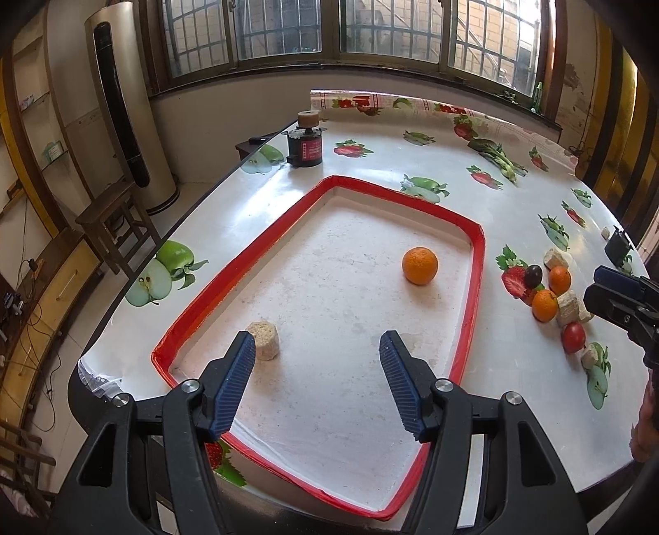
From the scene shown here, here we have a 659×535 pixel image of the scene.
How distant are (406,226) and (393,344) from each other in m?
0.218

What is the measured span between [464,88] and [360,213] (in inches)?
50.18

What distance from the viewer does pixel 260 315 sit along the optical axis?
21.6 centimetres

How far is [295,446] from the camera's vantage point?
0.142 metres

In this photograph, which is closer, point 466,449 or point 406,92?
point 466,449

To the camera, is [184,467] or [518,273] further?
[518,273]

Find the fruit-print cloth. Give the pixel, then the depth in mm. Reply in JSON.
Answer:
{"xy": [370, 136], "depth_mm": 499}

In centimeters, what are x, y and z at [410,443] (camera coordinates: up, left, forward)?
(-12.0, -6.5, 13.7)

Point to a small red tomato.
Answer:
(573, 337)

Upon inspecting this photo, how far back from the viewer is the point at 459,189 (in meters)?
0.354

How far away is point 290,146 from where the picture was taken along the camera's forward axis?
380 mm

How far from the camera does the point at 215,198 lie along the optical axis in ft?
1.034

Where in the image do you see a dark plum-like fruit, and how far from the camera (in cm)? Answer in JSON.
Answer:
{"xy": [534, 275], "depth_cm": 21.3}

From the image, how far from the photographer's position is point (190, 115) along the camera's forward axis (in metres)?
1.409

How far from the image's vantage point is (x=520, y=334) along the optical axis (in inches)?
7.44

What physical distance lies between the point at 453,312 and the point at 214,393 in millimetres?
211

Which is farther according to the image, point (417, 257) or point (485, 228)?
point (485, 228)

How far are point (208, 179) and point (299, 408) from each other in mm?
2065

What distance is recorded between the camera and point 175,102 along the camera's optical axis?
1.329m

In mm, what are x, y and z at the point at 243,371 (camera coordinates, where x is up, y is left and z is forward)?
(-43, 31, 98)
